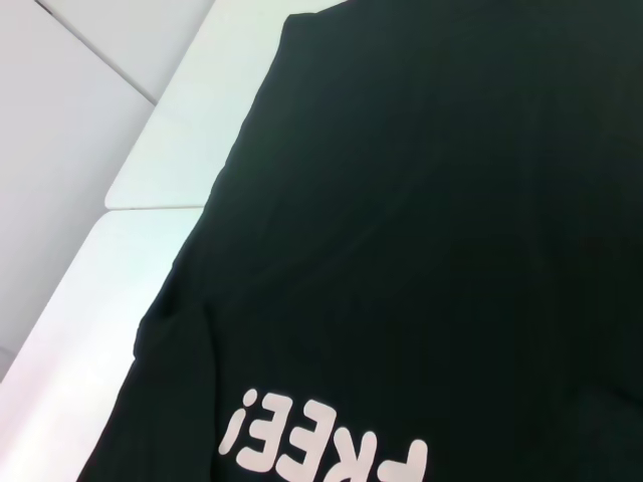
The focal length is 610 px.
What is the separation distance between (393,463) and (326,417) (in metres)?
0.063

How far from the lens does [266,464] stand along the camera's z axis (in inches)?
16.62

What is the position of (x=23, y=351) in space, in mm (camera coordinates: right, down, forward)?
(-358, 128, 724)

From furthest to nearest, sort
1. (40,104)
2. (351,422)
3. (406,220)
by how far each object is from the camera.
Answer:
(40,104) → (406,220) → (351,422)

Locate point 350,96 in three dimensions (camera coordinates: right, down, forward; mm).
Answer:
(22, -141, 586)

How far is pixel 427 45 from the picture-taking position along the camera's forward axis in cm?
55.3

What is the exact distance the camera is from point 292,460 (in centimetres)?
41.0

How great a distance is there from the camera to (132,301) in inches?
25.13

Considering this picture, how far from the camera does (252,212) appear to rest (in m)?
0.586

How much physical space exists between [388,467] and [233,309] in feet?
0.701

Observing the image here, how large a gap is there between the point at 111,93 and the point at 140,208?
0.200 meters

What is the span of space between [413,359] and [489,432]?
0.070 meters

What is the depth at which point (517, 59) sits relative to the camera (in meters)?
0.476

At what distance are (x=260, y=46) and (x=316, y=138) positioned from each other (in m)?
0.245

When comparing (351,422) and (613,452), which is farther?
(351,422)

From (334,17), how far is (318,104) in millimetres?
132

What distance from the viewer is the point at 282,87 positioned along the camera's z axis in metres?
0.674

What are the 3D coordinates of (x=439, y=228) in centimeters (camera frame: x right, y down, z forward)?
(8.0, -1.1, 43.5)

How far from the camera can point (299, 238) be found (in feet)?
1.714

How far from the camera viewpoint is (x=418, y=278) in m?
0.423

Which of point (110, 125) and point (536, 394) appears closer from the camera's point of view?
point (536, 394)

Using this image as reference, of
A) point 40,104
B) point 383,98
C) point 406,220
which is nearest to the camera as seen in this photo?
point 406,220

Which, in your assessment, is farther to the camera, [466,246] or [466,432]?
[466,246]
